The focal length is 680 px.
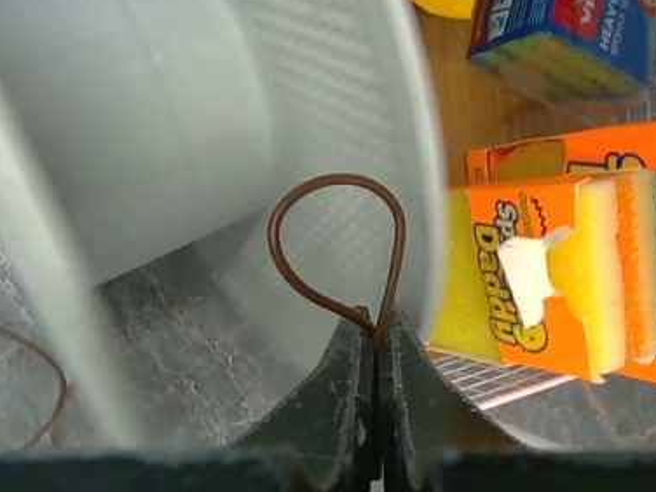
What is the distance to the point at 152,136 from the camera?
157 mm

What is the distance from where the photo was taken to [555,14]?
0.966 feet

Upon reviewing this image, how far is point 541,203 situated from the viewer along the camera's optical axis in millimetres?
240

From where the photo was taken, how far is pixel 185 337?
0.301 meters

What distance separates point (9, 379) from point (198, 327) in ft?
0.245

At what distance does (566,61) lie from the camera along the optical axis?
1.014 feet

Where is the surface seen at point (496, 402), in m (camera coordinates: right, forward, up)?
(0.070, 0.279, -0.065)

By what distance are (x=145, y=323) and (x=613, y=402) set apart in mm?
306

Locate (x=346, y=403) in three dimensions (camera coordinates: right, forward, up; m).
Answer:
(0.003, 0.093, -0.021)

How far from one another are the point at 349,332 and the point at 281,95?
6.5 cm

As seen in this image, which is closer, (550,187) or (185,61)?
(185,61)

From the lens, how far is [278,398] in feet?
1.057

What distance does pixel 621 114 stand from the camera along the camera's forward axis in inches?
13.29

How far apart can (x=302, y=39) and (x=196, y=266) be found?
0.172m

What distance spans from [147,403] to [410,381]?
21.7 cm

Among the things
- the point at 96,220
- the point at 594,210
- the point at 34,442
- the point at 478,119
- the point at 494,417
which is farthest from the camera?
the point at 494,417

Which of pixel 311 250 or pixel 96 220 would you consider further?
pixel 311 250

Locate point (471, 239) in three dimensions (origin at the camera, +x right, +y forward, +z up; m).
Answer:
(0.059, 0.274, 0.002)

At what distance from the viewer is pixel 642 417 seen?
17.66 inches

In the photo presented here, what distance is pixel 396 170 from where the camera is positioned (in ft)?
0.445

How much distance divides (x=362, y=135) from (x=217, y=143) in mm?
41

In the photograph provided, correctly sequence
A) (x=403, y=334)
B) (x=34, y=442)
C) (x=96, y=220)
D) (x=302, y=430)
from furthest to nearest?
(x=34, y=442)
(x=96, y=220)
(x=403, y=334)
(x=302, y=430)

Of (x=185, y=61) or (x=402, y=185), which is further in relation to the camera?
(x=185, y=61)
